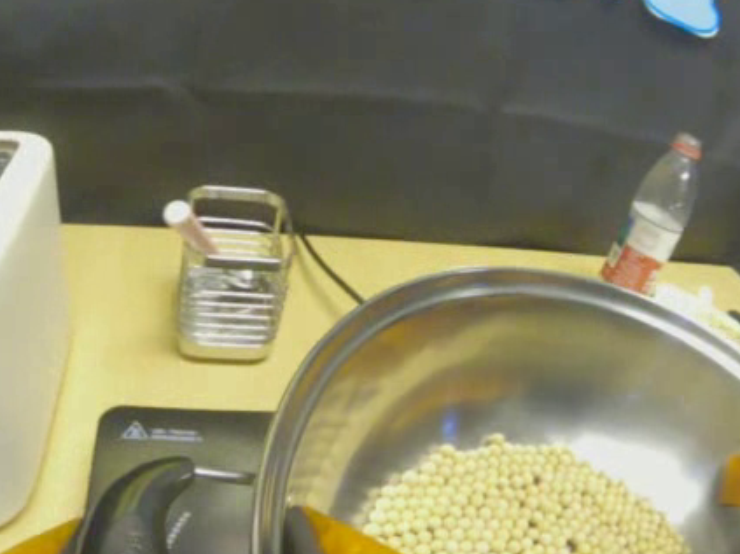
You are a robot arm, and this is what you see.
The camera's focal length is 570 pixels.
- please estimate depth for the shiny round steel pot at (548,374)
(1) 52 centimeters
(2) 28 centimeters
- (2)
- Which is the closer of the two, point (550,84) or point (625,404)?
(1) point (625,404)
(2) point (550,84)
- (1)
- How far into the scene is point (188,11), counting from the camera?
(1) 41 centimeters
(2) 25 centimeters
(3) 15 centimeters
(4) 9 centimeters
- (1)
- If I drew a straight line from point (121,214) to the shiny round steel pot at (548,374), how long would it be?
(1) 84 centimeters
(2) 159 centimeters
(3) 44 centimeters
- (3)
- depth of point (7,39)
(1) 36 centimeters
(2) 25 centimeters
- (1)
